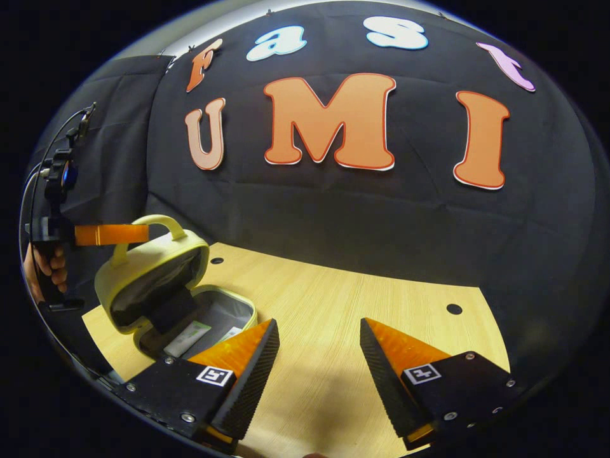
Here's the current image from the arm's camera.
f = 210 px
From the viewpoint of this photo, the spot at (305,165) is 547 millimeters away.
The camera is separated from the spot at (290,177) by 577 millimeters.
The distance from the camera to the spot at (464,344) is 331 millimeters.
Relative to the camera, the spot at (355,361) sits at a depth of 340 millimeters.
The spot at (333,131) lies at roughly 481 millimeters from the camera.
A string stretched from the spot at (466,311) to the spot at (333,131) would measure 692 millimeters.
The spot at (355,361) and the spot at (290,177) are 549 millimeters apart.
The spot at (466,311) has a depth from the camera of 443 millimeters.
